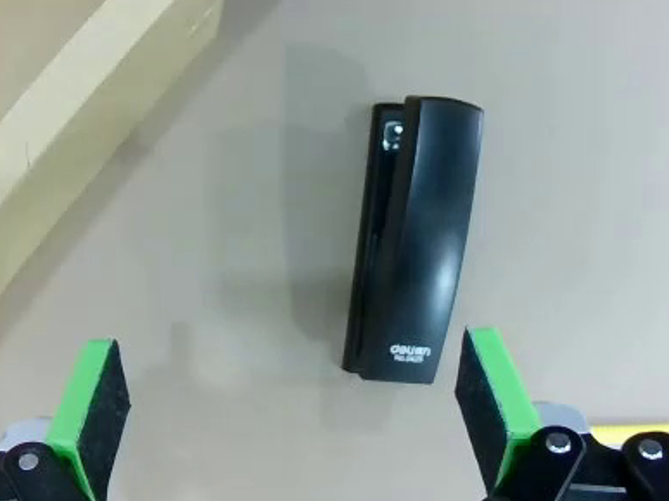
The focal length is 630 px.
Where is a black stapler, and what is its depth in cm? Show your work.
Pixel: (417, 242)
Opposite edges: (395, 382), (430, 97)
Apparent size = √((430 - 395)² + (382 - 97)²) = 287 px
Real size ≈ 10.9 cm
Distance from the camera = focal length · real size / apparent size = 630 · 10.9 / 287 = 23.9 cm
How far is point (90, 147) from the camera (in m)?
0.219
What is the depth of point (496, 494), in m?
0.088
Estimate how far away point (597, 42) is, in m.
0.305
